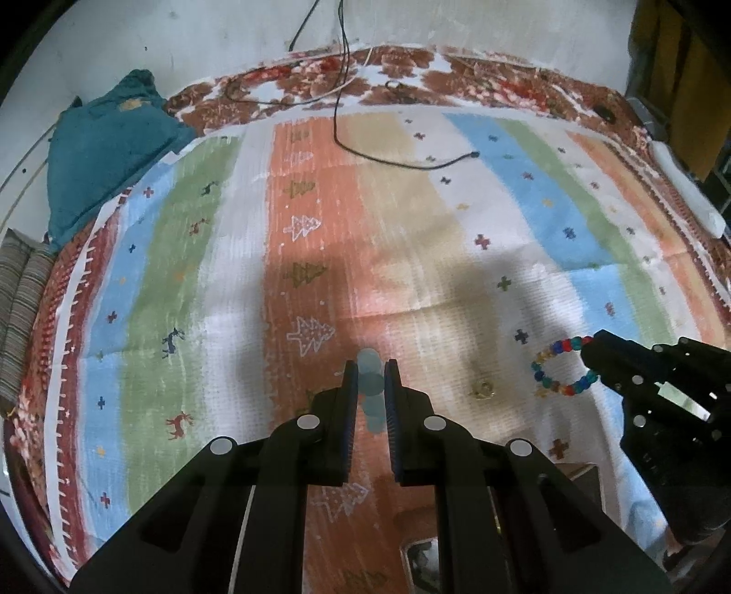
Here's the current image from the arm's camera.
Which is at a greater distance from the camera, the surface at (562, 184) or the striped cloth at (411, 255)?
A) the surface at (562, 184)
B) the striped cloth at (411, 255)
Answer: A) the surface at (562, 184)
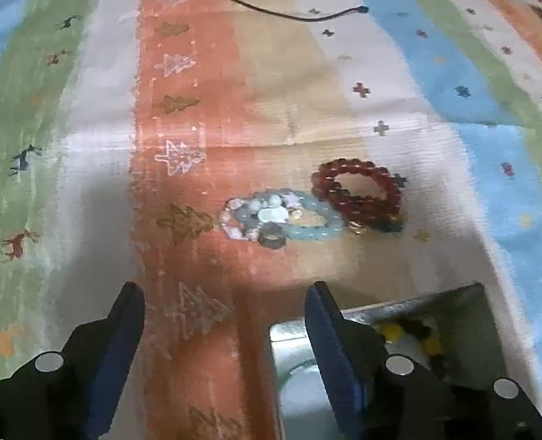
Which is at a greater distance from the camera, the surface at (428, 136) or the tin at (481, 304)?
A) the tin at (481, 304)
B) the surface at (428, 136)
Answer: B) the surface at (428, 136)
